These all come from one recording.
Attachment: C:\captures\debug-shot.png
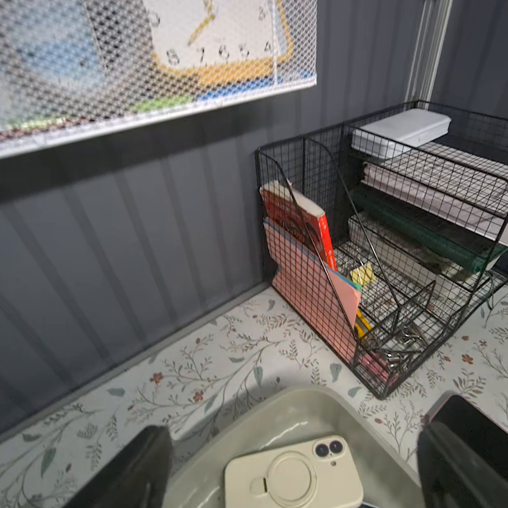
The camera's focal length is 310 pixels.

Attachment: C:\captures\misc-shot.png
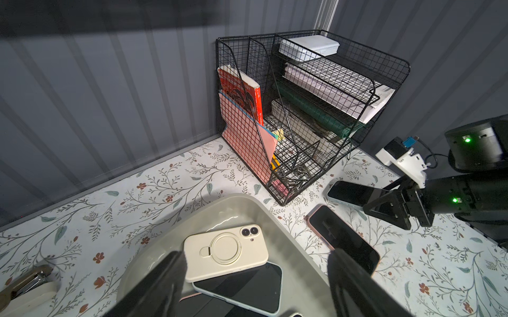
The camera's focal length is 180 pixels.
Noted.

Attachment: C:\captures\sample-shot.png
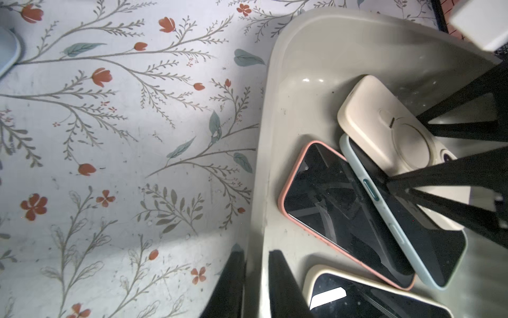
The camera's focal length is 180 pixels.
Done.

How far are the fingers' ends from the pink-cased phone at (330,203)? approx 0.092 m
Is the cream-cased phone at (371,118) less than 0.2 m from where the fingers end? Yes
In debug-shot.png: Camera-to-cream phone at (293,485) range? It's 0.343 m away.
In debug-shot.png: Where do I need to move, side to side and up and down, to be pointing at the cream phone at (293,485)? Move 0.005 m to the right and 0.271 m down.
